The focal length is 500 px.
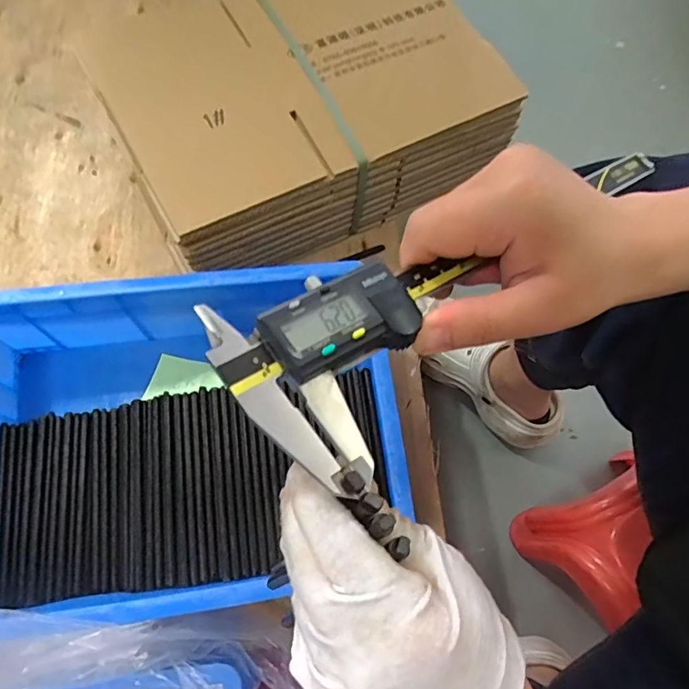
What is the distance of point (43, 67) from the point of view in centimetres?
76.7

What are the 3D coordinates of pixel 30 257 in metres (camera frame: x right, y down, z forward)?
(-0.378, -0.101, 0.650)

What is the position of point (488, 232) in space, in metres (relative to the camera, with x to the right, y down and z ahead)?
(0.055, -0.041, 0.193)

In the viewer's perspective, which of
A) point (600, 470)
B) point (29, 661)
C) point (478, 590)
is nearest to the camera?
point (478, 590)

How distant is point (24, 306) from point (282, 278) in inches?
9.77

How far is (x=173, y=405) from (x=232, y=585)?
0.590ft

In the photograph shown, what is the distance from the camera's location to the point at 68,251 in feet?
2.145

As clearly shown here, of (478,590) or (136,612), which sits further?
(136,612)

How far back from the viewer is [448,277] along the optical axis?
0.214 meters

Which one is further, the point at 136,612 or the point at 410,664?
the point at 136,612

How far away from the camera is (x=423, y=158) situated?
602 mm

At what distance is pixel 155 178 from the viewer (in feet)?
2.176

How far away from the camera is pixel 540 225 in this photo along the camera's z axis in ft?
0.618

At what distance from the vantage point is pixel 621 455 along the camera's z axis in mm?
657

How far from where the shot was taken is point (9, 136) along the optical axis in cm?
72.3

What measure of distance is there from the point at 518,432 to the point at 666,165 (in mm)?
419

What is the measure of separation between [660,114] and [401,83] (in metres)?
0.719

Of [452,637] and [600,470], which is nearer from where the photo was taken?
[452,637]

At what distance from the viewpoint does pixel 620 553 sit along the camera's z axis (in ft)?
1.655

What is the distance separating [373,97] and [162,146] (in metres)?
0.257

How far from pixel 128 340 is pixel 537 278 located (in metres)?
0.500

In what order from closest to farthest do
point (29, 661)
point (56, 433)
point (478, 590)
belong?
point (478, 590)
point (29, 661)
point (56, 433)

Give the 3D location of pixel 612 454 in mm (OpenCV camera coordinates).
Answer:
(379, 156, 676)
